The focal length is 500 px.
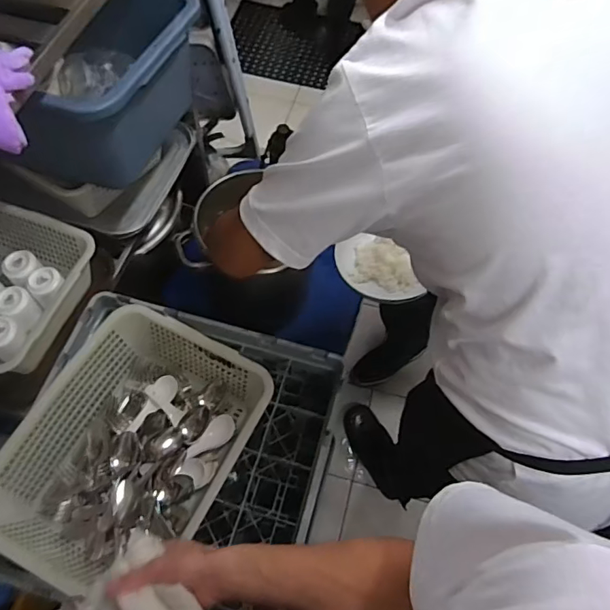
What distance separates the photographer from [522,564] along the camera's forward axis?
235mm

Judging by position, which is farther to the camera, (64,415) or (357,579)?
(64,415)

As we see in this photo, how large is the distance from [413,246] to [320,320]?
69.9 cm

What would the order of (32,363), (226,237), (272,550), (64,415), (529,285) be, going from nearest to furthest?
1. (529,285)
2. (272,550)
3. (226,237)
4. (64,415)
5. (32,363)

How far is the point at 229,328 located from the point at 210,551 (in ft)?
1.53

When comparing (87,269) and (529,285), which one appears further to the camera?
(87,269)

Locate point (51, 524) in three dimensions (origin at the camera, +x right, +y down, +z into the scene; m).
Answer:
(-0.389, 0.337, 0.726)

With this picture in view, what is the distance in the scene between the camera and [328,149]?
1.602ft

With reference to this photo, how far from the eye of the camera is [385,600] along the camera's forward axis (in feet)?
1.44

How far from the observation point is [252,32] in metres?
2.56

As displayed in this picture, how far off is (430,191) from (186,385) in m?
0.56

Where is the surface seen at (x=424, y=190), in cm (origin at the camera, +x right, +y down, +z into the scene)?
(10.1, -9.5, 43.5)

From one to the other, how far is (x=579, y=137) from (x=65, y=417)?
30.32 inches

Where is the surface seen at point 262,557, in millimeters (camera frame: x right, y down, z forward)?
(-44, 263, 497)

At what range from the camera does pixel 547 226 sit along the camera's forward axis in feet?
1.31

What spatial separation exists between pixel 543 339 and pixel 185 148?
0.99 metres

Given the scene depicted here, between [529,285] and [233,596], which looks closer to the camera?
[529,285]

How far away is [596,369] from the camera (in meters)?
0.44

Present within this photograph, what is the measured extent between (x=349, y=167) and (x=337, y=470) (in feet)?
3.84

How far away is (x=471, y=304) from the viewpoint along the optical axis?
1.531ft

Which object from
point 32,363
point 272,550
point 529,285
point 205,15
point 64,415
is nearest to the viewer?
point 529,285

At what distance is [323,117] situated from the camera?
49.0 centimetres

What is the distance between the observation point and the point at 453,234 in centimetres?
44.1
